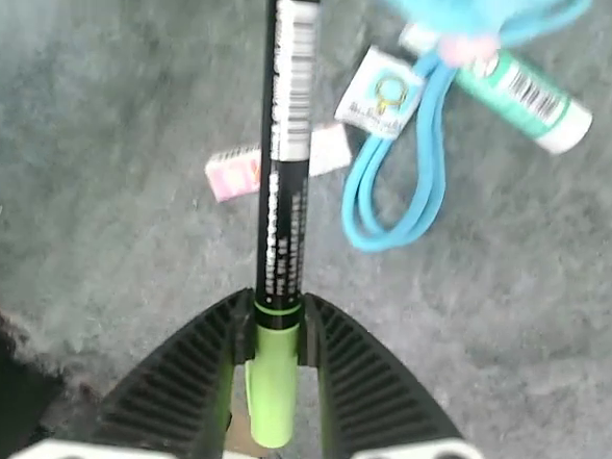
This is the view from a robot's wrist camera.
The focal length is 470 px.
Work out how far pixel (451, 253) is from the camera's viewpoint. Answer: 226mm
Tell me how far into the scene the green-and-white glue stick seen at (520, 85) sits, measured from the camera. Answer: 186mm
Can you tell how far the blue loop strap seen at (404, 190) is from the camera? Answer: 214mm
What's the camera depth reading for the green cap seen at (274, 388)? Answer: 129mm
Say the depth of the paper tag seen at (384, 99). Answer: 193mm
